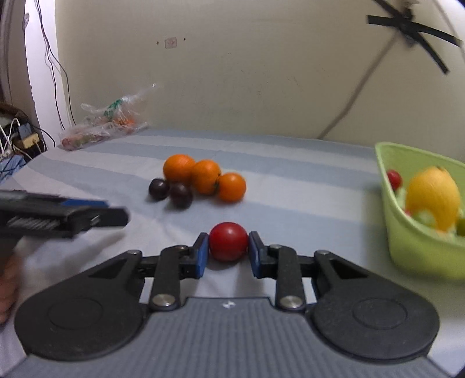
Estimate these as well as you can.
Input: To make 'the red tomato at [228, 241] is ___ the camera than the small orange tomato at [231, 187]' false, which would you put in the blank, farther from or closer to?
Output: farther from
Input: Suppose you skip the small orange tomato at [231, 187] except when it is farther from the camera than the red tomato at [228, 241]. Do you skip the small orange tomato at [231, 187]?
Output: no
